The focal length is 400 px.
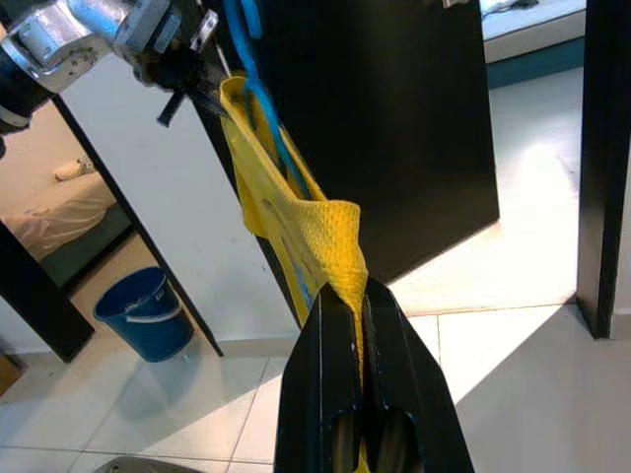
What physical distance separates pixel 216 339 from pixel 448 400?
1.252m

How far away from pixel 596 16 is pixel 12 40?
925 millimetres

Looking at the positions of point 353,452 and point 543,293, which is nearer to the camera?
point 353,452

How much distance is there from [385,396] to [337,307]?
0.82 inches

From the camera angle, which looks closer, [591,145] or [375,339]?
[375,339]

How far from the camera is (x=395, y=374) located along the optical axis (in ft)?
0.227

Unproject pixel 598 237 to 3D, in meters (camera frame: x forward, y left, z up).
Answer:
(0.859, -0.618, -0.017)

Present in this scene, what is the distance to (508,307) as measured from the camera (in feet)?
3.583

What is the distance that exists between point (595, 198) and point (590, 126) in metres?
0.154

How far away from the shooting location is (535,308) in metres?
1.061

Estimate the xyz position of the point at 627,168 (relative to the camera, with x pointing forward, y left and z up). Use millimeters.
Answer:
(782, -619, 123)

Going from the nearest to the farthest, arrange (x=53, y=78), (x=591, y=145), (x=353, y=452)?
(x=353, y=452), (x=53, y=78), (x=591, y=145)

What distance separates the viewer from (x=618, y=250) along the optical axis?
0.845m

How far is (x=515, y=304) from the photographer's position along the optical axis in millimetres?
1091

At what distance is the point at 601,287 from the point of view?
88.3 cm

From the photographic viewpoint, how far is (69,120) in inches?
37.60

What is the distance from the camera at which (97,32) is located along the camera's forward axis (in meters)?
0.312

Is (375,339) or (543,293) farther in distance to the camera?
(543,293)

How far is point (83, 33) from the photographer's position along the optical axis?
313 mm

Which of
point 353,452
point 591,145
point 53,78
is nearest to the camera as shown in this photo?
point 353,452

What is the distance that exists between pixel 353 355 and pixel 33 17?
0.378m

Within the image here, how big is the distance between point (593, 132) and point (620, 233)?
0.723 ft

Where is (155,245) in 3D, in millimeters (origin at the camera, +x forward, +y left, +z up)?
(1098, 447, -44)
